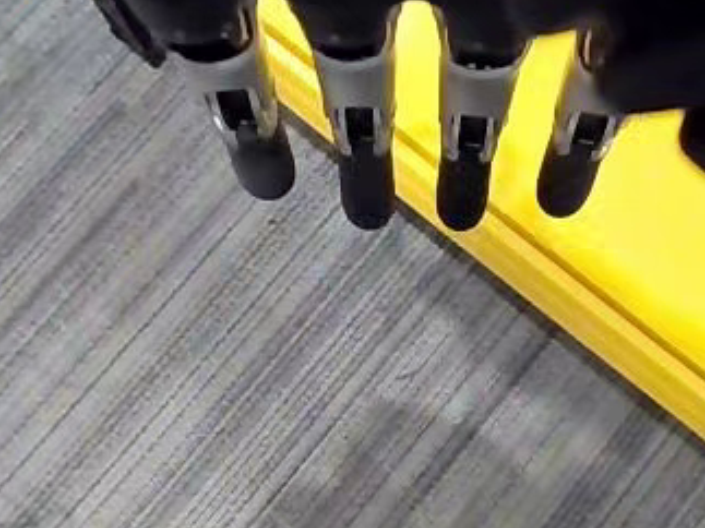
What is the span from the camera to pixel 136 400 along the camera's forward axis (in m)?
0.636

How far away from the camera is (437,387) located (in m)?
0.611

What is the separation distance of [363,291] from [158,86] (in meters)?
0.288

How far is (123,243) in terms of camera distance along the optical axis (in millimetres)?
683

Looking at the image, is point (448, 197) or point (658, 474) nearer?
point (448, 197)

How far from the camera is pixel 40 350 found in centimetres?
65.8

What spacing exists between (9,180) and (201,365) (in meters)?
0.264

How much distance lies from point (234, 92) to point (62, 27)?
0.704m

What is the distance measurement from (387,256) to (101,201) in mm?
278

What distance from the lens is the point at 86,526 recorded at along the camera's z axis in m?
0.606

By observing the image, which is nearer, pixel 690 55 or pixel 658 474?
pixel 690 55

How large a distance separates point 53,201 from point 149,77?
0.153 meters

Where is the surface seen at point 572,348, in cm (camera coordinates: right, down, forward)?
(20.4, 7.6, 61.3)

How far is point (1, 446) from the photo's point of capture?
2.077ft

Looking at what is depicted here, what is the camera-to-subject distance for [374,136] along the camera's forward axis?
164mm

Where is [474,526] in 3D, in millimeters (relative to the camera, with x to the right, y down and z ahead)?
(106, 229, 561)

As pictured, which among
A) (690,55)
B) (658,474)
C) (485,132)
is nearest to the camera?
(690,55)

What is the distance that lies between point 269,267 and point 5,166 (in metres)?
0.276

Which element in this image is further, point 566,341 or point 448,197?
point 566,341

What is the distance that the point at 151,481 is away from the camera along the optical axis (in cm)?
61.2

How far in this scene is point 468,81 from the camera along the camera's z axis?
15.1 cm

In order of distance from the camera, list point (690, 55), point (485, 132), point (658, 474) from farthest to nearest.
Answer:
point (658, 474) → point (485, 132) → point (690, 55)

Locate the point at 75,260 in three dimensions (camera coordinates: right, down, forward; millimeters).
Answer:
(-261, 1, 683)
